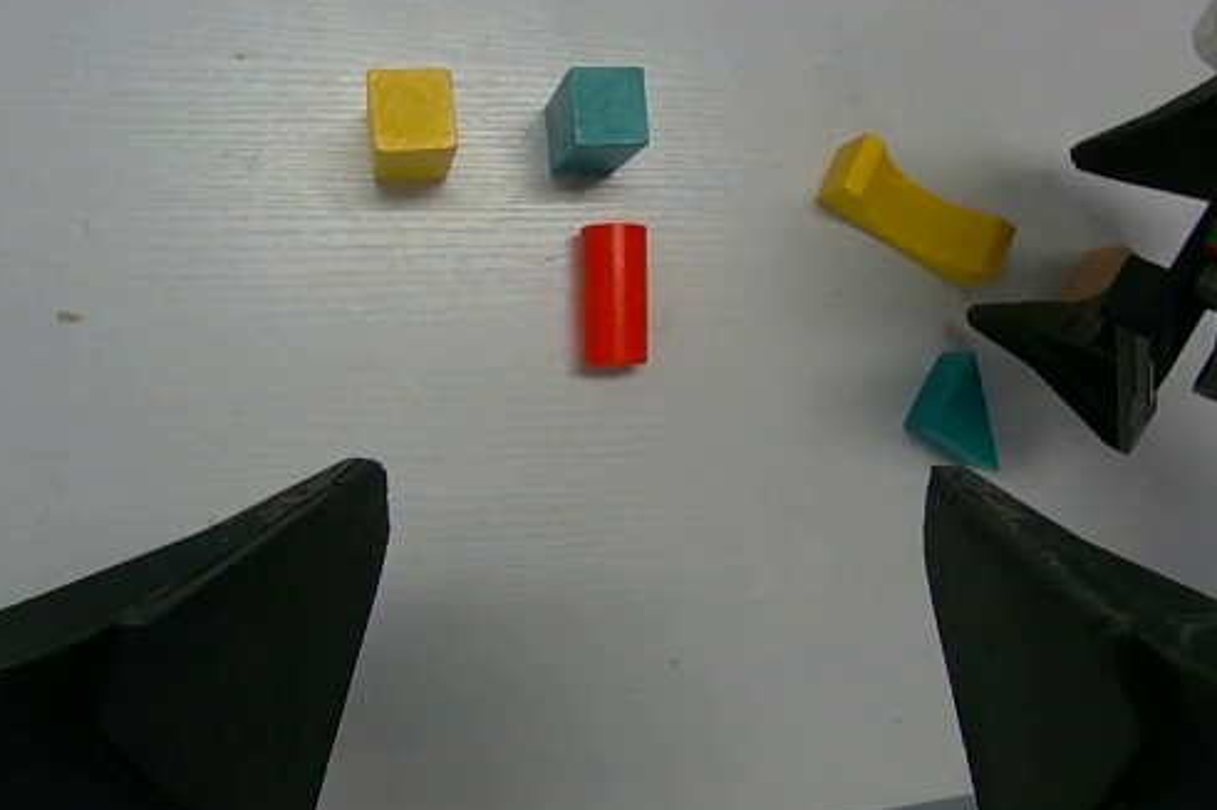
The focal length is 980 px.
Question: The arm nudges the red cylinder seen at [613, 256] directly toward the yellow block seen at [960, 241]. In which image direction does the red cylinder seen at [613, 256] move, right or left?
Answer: Right

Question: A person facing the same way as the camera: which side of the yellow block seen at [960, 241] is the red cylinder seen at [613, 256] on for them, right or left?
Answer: Left

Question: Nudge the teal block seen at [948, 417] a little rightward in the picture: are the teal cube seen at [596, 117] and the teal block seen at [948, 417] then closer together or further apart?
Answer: Further apart

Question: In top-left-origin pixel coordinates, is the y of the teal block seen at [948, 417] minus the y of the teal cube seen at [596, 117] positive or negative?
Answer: Positive

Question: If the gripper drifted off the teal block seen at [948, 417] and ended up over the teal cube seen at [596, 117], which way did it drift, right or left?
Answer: Left

